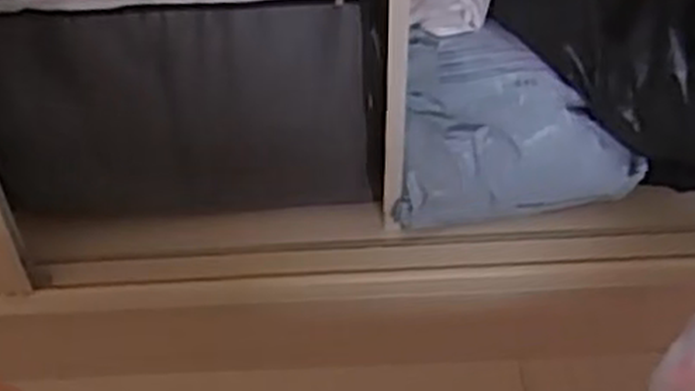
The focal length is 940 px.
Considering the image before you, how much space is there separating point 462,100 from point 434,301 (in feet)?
0.771

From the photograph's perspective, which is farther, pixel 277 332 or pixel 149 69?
pixel 277 332

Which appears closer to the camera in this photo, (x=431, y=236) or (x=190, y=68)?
(x=190, y=68)

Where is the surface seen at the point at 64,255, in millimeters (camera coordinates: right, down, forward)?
(-334, 71, 1091)

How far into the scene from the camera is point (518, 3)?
114.1 cm

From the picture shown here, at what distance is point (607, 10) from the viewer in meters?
1.057

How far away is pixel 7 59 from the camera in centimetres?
97.3

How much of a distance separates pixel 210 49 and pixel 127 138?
0.151 meters

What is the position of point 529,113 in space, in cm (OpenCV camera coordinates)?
(20.5, -9.3, 106.4)

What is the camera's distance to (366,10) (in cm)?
98.6

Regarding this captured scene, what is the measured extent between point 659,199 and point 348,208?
0.380 m

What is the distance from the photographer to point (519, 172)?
1093mm

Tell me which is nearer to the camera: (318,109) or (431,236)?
(318,109)

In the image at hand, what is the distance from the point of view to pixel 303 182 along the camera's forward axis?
107.5cm

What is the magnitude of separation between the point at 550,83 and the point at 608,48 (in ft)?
0.234

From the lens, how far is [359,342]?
112.5cm

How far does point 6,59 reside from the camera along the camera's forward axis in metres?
0.972

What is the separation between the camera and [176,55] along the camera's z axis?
3.212ft

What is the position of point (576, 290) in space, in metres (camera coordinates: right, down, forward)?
(0.263, 0.109, 1.087)

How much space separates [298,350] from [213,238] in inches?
6.77

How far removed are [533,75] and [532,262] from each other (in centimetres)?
21.7
